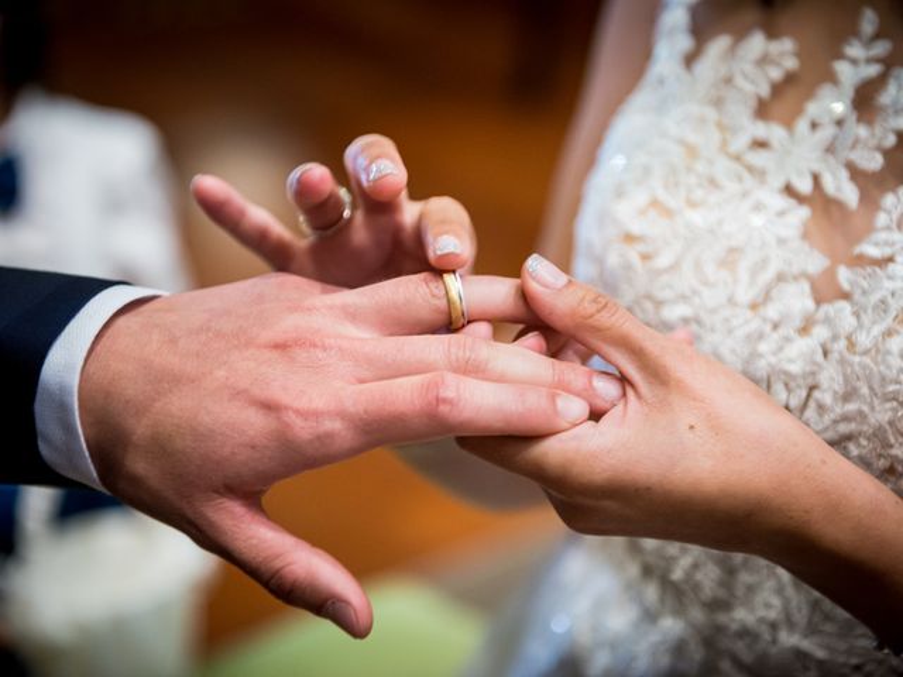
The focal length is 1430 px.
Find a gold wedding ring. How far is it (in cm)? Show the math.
Location: (455, 301)
Edges: (450, 272), (459, 327)
Apparent size = sqrt((459 - 450)^2 + (327 - 272)^2) = 56 px
Physical size ≈ 2.1 cm
Distance = focal length * physical size / apparent size = 1430 * 2.1 / 56 = 53.6 cm
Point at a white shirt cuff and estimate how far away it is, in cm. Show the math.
Location: (67, 385)
Edges: (52, 467), (105, 289)
Apparent size = sqrt((105 - 52)^2 + (467 - 289)^2) = 186 px
Physical size ≈ 6.9 cm
Distance = focal length * physical size / apparent size = 1430 * 6.9 / 186 = 53.0 cm
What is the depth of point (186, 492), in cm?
51.1
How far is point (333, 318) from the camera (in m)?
0.528
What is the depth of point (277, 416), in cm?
50.1
